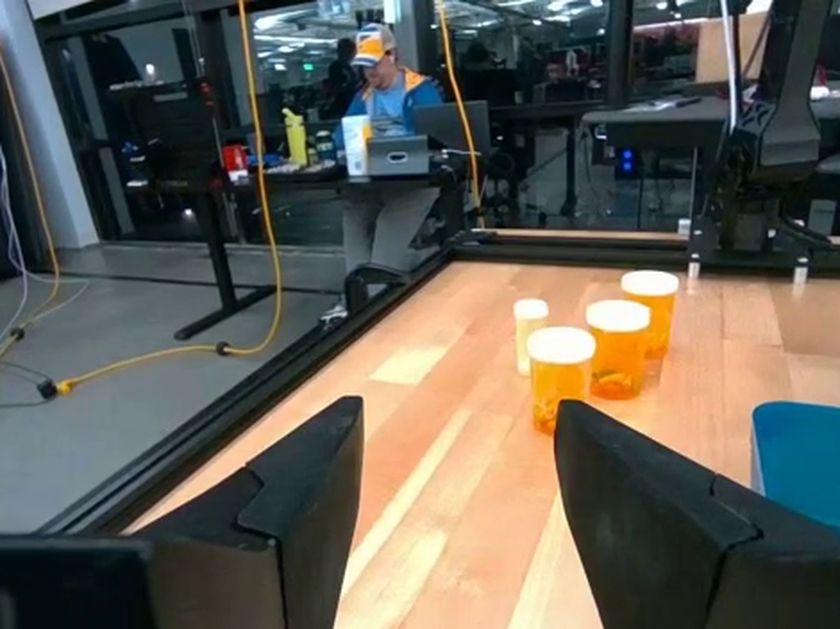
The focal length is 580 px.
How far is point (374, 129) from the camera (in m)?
2.330
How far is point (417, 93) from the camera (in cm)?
245.6
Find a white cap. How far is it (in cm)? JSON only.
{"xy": [617, 315], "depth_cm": 42.8}
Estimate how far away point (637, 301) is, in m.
0.474
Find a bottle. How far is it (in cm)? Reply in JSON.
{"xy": [295, 133], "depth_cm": 239.7}
